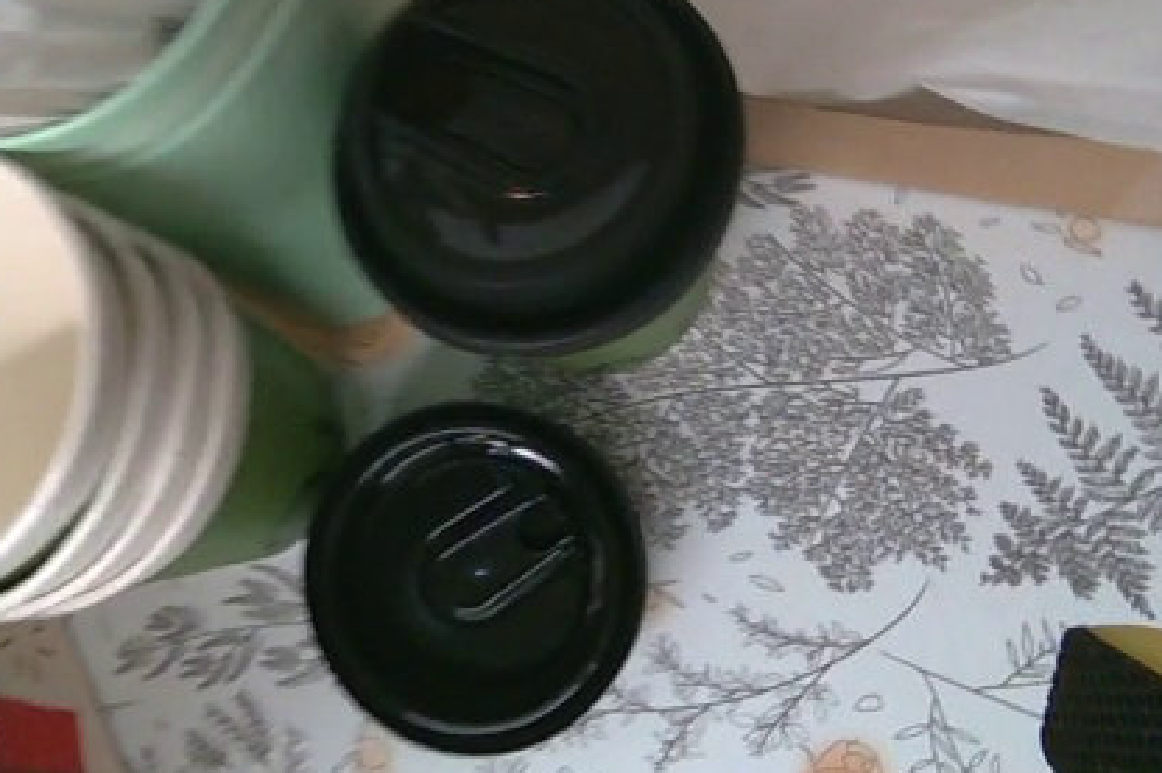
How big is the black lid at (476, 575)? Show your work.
Real size ≈ 8.9 cm
Opposite edges: (411, 739), (539, 420)
Size in the image = √((539 − 411)² + (739 − 420)²) = 344 px
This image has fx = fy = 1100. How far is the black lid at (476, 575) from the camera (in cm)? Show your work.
Distance = focal length × real size ÷ size in the image = 1100 × 8.9 ÷ 344 = 28.5 cm
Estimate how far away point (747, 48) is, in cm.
29.0
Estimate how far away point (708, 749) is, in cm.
29.1
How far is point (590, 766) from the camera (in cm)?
29.7
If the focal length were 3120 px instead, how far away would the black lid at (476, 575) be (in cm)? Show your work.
Distance = focal length × real size ÷ size in the image = 3120 × 8.9 ÷ 344 = 80.7 cm
